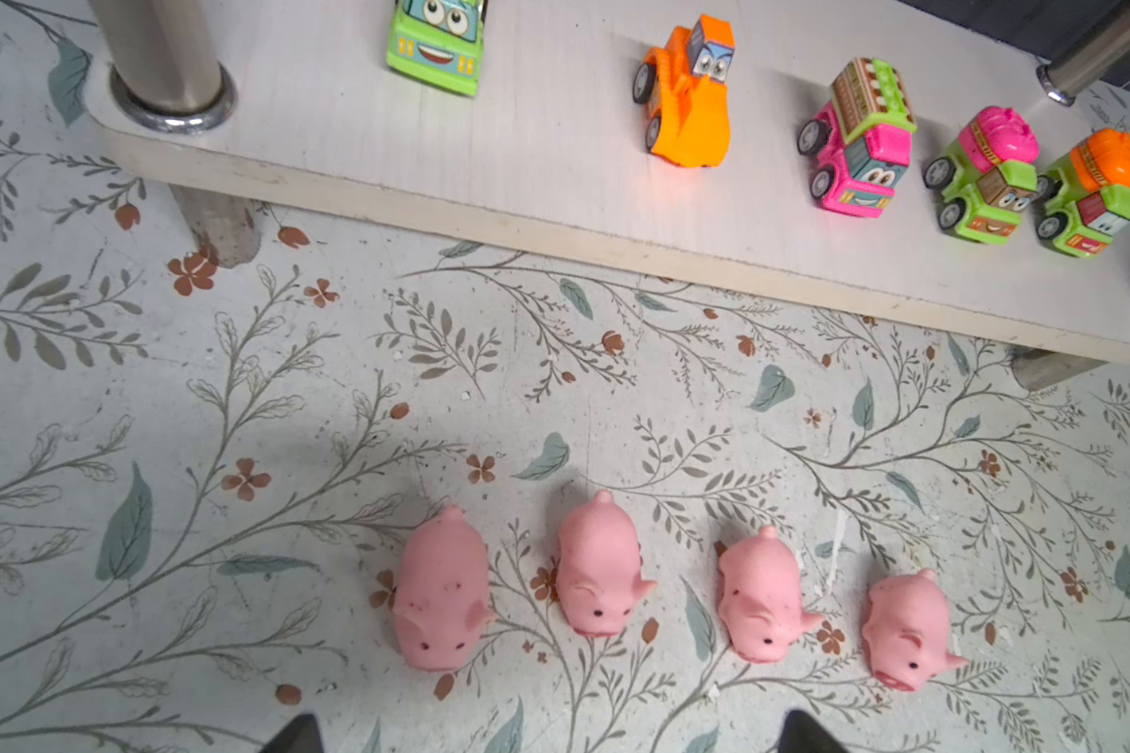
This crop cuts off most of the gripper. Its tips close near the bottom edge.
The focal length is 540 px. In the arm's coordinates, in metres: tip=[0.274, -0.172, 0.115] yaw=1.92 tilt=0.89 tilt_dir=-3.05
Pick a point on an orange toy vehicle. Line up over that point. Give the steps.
Orange toy vehicle: at (684, 71)
Where the gripper would land: (454, 711)
Offset right in the image ≈ 0.056 m
Offset up in the image ≈ 0.198 m
Image right, in the arm's axes = (cos(yaw), sin(yaw)) = (cos(1.92), sin(1.92)) = (-0.342, 0.940)
Image up, in the arm's axes = (-sin(yaw), cos(yaw)) = (-0.940, -0.342)
Move = offset right · image right + offset up · image up = 0.056 · (-0.342, 0.940) + 0.198 · (-0.940, -0.342) = (-0.205, -0.015) m
New position = tip + move = (0.274, -0.172) + (-0.205, -0.015) = (0.069, -0.187) m
Distance to move = √((-0.205)² + (-0.015)²) = 0.206 m
Lined up before moving (within 0.02 m)? 0.206 ≥ 0.02, so no
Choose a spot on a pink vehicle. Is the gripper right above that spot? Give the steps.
Pink vehicle: at (859, 133)
Where the gripper would land: (454, 711)
Offset right in the image ≈ 0.134 m
Offset up in the image ≈ 0.195 m
Image right, in the arm's axes = (cos(yaw), sin(yaw)) = (cos(1.92), sin(1.92)) = (-0.342, 0.940)
Image up, in the arm's axes = (-sin(yaw), cos(yaw)) = (-0.940, -0.342)
Move = offset right · image right + offset up · image up = 0.134 · (-0.342, 0.940) + 0.195 · (-0.940, -0.342) = (-0.229, 0.059) m
New position = tip + move = (0.274, -0.172) + (-0.229, 0.059) = (0.045, -0.113) m
Distance to move = √((-0.229)² + 0.059²) = 0.236 m
Lined up (within 0.02 m)? 0.236 ≥ 0.02, so no
